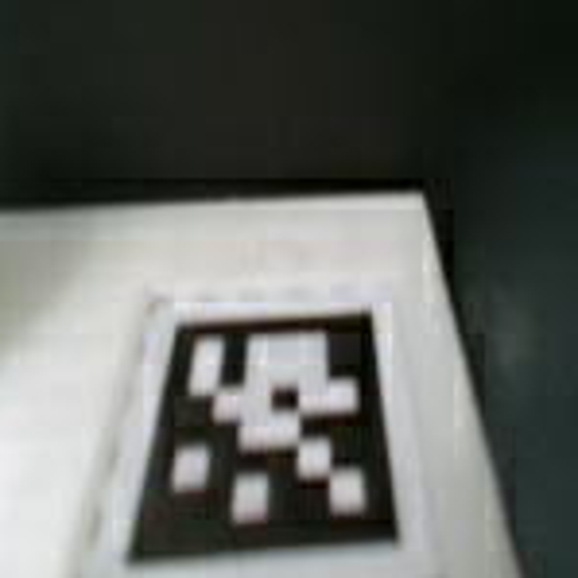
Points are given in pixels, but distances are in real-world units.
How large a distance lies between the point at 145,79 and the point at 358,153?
27 millimetres

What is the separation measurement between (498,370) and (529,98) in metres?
0.023

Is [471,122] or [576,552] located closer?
[471,122]

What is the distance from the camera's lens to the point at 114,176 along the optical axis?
0.080 metres

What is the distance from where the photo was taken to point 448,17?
7.3 cm

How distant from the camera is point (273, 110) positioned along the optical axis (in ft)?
0.253

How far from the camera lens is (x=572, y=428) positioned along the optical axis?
90 millimetres

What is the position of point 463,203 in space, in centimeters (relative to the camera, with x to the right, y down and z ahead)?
(2.3, -0.6, 8.0)

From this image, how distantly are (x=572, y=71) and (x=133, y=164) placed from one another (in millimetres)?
56

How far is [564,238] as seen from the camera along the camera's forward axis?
0.081m

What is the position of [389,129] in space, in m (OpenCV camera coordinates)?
(0.013, -0.011, 0.077)

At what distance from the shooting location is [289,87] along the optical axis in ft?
0.250

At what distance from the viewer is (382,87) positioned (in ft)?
0.249

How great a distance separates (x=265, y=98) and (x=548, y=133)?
0.120 ft

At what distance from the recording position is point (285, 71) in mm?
76
